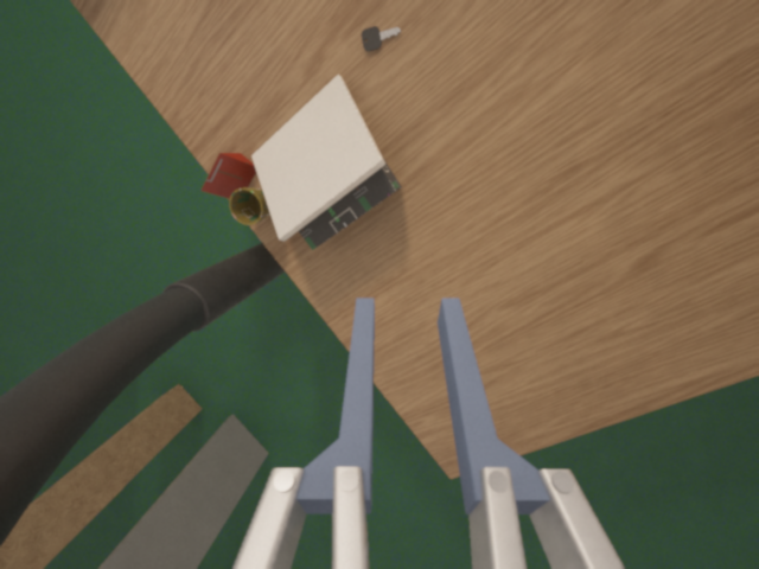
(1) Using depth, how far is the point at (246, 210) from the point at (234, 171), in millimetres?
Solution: 53
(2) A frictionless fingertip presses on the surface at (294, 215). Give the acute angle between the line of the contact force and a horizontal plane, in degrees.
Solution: 57
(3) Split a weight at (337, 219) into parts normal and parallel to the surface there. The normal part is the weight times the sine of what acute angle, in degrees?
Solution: 90
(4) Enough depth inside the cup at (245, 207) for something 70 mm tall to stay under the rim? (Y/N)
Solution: N.
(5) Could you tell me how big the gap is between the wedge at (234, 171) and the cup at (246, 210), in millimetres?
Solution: 16
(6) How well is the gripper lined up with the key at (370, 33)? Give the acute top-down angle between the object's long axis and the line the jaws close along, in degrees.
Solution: 10
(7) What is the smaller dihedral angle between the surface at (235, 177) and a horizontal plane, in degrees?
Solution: 55
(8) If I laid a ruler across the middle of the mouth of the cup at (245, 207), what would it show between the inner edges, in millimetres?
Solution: 44
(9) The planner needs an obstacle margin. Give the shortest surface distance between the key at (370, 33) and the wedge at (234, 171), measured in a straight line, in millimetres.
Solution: 204
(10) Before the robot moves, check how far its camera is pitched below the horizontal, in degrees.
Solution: 66
